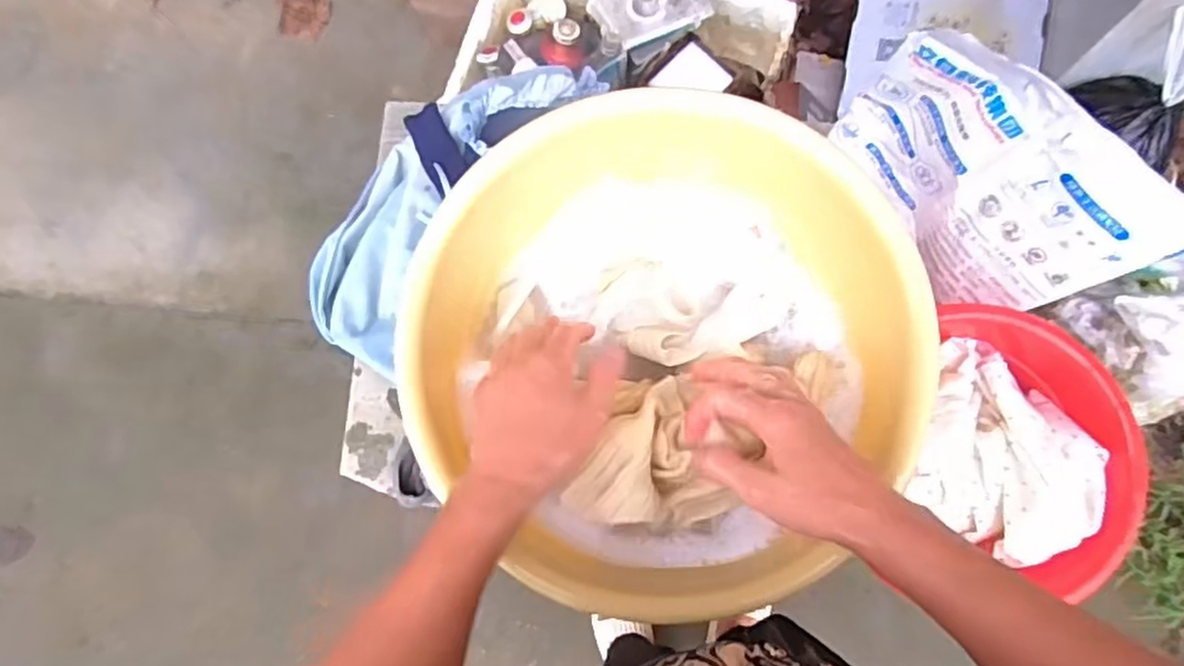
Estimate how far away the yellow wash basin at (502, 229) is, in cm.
55.2
